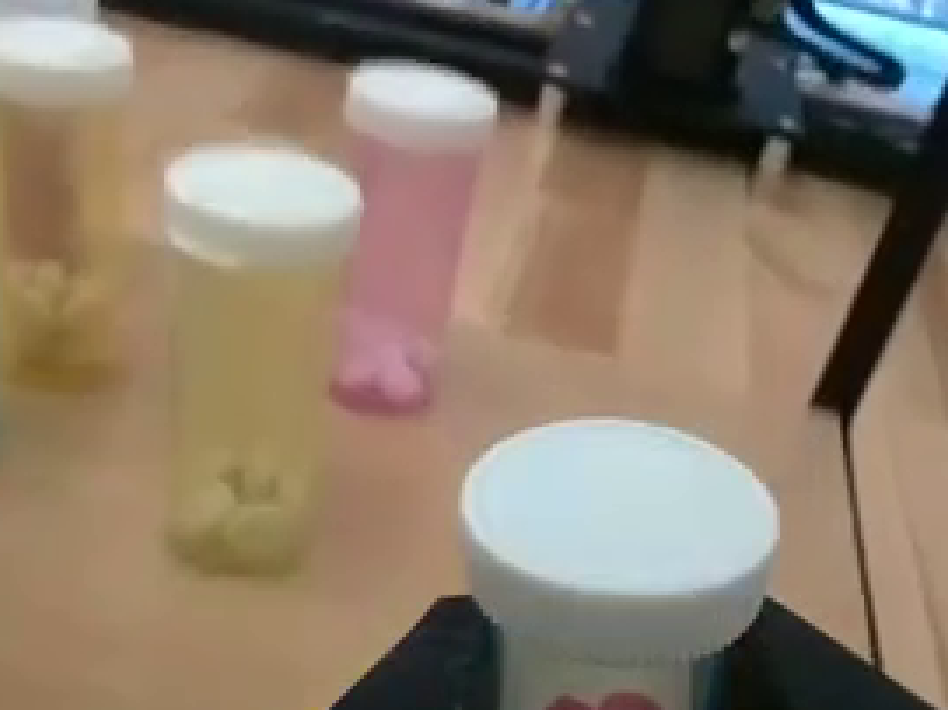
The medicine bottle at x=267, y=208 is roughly 22mm across.
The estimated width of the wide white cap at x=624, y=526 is 25mm.
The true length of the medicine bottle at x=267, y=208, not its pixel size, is 66mm.
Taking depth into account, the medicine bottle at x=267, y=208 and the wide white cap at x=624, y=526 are 77mm apart.
